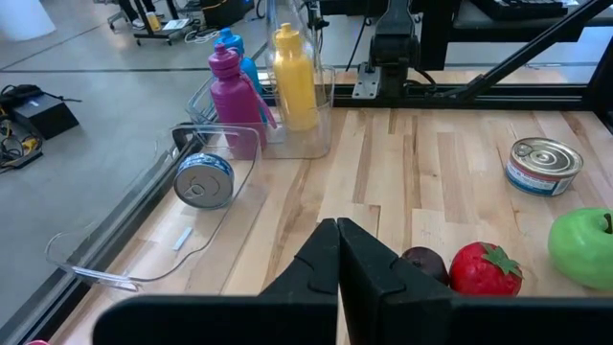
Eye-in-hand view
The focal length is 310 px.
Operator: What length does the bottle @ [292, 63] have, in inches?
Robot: 7.3 in
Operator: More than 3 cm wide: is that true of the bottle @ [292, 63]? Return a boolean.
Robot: true
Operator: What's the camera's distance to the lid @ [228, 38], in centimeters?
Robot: 52.8 cm
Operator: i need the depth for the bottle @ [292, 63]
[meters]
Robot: 0.543 m
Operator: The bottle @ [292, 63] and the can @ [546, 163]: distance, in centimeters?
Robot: 41.6 cm
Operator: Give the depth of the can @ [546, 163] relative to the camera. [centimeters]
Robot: 42.1 cm
